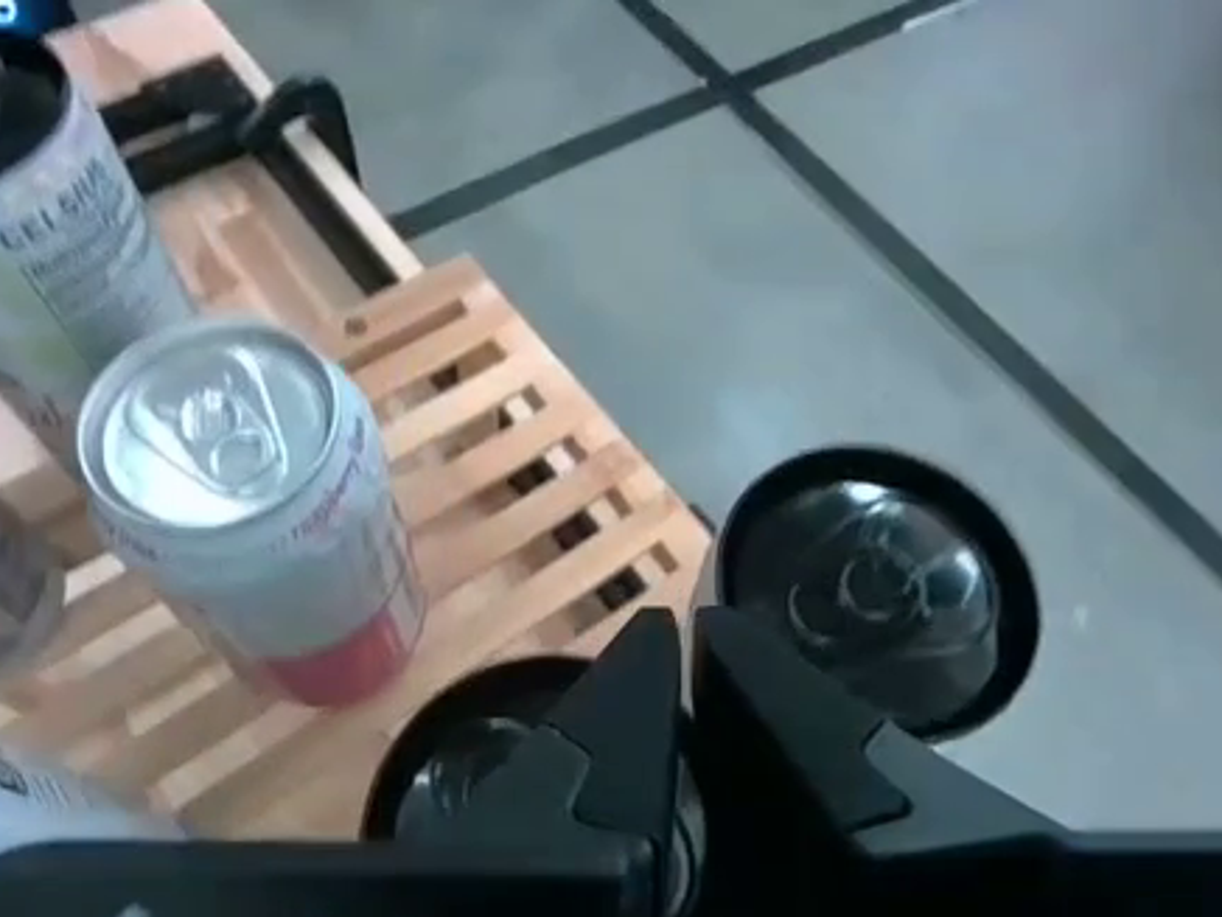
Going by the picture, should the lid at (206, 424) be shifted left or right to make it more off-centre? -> Left.
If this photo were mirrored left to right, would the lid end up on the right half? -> Yes.
